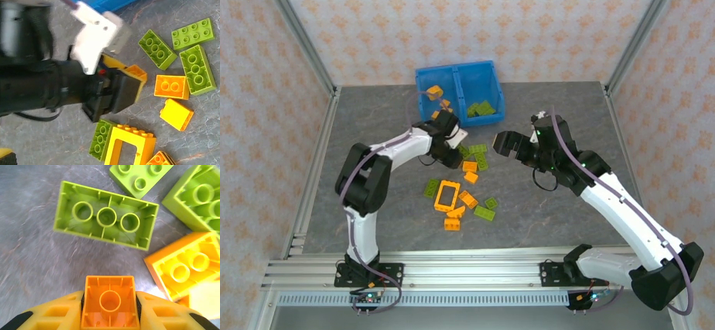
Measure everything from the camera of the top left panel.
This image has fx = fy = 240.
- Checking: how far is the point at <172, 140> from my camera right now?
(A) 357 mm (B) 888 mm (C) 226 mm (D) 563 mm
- A
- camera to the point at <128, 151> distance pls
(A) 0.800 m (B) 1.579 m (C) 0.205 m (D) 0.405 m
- D
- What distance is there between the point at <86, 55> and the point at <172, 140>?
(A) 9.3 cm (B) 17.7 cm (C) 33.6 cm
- B
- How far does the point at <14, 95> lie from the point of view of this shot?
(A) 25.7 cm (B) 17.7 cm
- A
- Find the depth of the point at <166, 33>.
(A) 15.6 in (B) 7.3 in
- A
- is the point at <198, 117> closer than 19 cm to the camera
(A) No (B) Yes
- A
